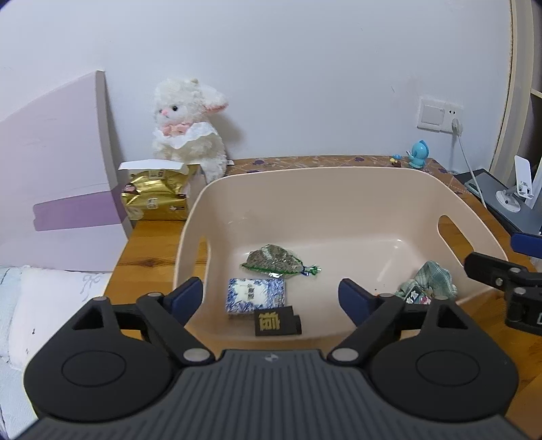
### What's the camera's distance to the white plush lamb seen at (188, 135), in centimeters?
42.5

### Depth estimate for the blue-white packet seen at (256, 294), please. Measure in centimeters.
26.8

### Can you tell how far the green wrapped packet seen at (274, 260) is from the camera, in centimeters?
30.4

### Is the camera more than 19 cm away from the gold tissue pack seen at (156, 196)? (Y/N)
Y

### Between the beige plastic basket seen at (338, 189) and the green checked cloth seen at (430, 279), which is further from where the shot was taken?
beige plastic basket

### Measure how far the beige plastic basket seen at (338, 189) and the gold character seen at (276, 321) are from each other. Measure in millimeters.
176

